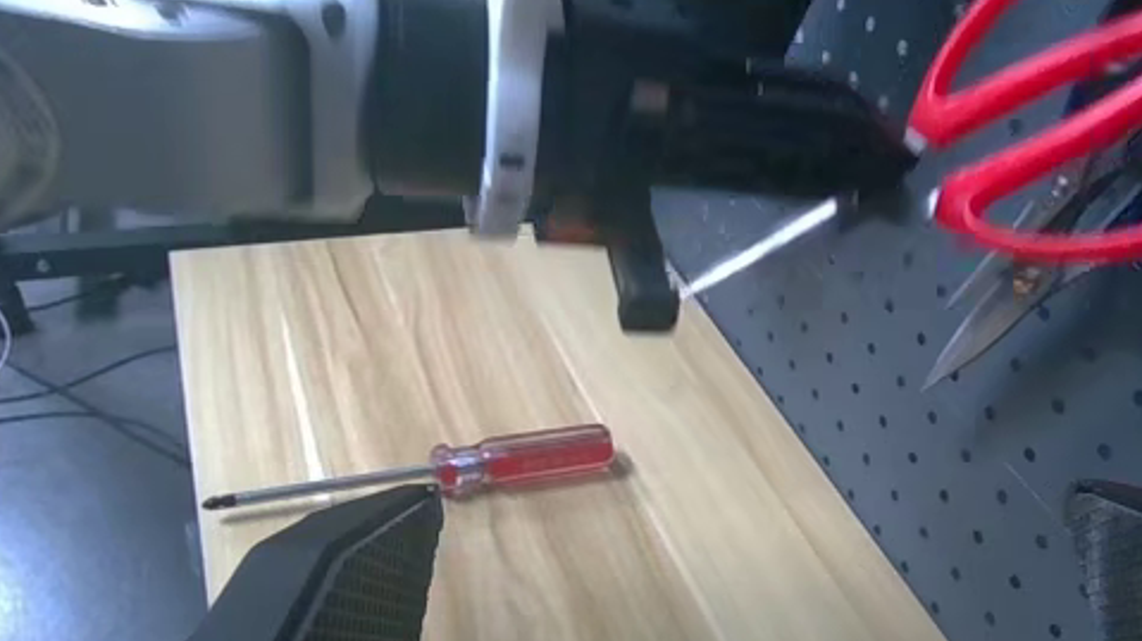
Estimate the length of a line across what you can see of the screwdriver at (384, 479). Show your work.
Real size: about 18.9 cm
Opposite edges: (203, 504), (614, 448)
Size in the image = sqrt((614 - 203)^2 + (504 - 448)^2) = 415 px
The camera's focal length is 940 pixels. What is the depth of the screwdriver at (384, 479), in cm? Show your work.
Distance = focal length * real size / size in the image = 940 * 18.9 / 415 = 42.8 cm
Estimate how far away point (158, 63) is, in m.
0.187
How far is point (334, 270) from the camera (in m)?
0.570
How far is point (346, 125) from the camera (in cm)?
21.6
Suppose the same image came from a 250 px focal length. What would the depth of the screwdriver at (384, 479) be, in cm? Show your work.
Distance = focal length * real size / size in the image = 250 * 18.9 / 415 = 11.4 cm
